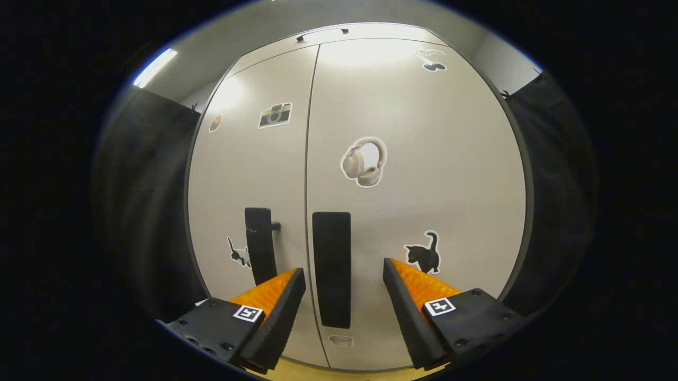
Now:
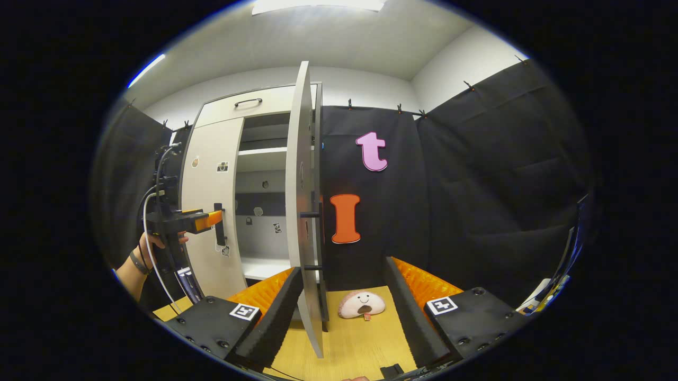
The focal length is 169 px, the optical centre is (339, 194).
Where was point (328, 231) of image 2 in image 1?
hidden
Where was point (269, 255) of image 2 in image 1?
hidden
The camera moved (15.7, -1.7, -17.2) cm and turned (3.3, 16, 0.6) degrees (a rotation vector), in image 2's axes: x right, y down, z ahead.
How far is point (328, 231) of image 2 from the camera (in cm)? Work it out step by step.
Same point in image 1: hidden, so can't triangulate
Depth: about 37.5 cm
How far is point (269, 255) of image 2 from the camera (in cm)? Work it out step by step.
Same point in image 1: hidden, so can't triangulate
Depth: about 29.3 cm
